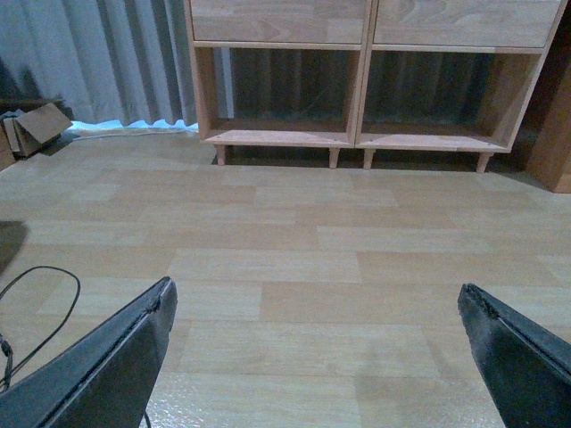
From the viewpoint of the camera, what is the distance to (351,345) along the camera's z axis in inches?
28.07

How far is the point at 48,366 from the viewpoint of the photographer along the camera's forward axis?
0.066 metres

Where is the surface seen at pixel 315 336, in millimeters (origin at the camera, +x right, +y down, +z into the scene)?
(62, 242, 730)

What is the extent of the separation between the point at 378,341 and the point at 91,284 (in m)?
0.668

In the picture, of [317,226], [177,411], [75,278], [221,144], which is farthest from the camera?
[221,144]

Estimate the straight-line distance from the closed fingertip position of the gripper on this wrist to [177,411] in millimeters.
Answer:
605

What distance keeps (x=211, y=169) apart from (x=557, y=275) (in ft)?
3.817

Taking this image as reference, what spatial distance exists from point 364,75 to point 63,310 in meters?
1.173

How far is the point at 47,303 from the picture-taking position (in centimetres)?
78.4

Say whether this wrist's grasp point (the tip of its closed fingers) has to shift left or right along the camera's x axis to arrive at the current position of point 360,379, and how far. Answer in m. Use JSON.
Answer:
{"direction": "right", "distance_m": 0.130}

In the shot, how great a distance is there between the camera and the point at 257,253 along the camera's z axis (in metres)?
0.956

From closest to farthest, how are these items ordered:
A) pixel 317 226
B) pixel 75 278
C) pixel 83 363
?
pixel 83 363, pixel 75 278, pixel 317 226

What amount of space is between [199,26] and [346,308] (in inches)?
40.05

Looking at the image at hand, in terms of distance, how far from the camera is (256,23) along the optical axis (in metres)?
1.166

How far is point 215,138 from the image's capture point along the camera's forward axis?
1476 mm

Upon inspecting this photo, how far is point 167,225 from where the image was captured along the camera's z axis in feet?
3.490

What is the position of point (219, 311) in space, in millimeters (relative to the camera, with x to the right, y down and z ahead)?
(-143, 202, 776)

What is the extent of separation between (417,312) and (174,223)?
2.356ft

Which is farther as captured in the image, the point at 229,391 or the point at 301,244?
the point at 301,244

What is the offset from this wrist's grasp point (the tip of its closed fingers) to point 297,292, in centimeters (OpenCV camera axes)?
(2.0, 15.0, 73.6)

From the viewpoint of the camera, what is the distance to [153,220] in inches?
42.80

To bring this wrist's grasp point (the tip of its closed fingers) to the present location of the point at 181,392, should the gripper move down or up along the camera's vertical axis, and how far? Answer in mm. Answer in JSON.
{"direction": "down", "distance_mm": 283}

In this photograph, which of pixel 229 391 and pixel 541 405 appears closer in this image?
pixel 541 405

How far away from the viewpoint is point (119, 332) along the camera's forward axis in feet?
0.249

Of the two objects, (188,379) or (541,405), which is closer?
(541,405)

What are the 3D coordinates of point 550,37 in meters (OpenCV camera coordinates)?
(0.881, -0.603, 1.176)

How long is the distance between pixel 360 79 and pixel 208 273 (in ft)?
2.927
